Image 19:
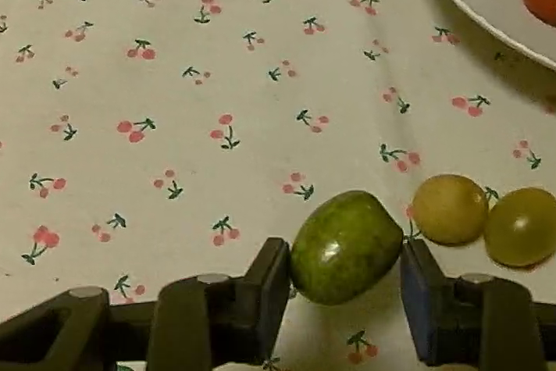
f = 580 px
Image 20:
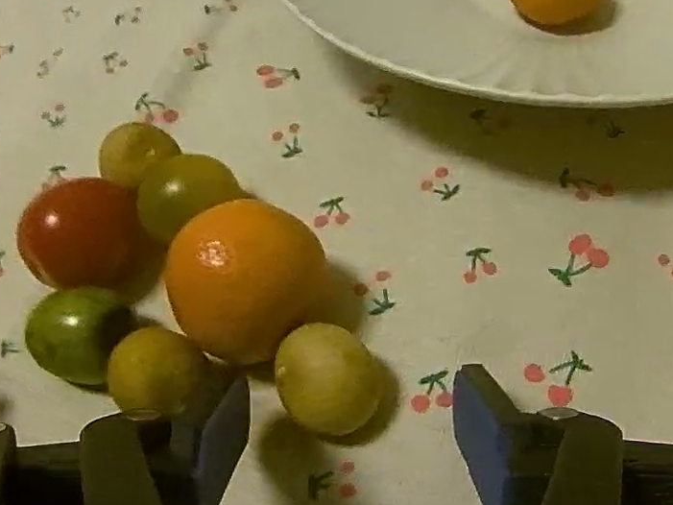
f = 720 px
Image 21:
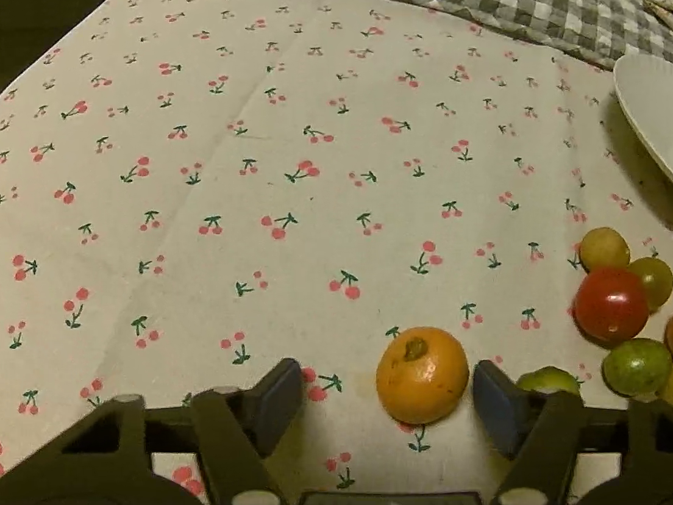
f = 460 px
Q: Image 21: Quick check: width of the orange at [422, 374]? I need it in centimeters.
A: about 3.3 centimetres
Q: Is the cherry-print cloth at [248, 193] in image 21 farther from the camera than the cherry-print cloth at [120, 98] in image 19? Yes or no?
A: no
